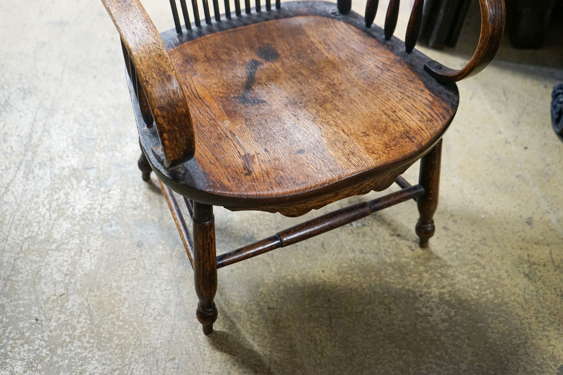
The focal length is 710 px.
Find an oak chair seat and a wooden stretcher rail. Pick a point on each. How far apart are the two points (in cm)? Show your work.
Oak chair seat: at (302, 112), depth ≈ 145.3 cm
Wooden stretcher rail: at (320, 226), depth ≈ 156.9 cm
Difference across the image ≈ 24.1 cm
Depth difference = 156.9 - 145.3 = 11.6 cm
Total distance = √(difference across the image² + depth difference²) = √(24.1² + 11.6²) = 26.7 cm
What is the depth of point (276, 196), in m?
1.297
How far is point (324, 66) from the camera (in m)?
1.567
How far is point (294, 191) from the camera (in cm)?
130.3
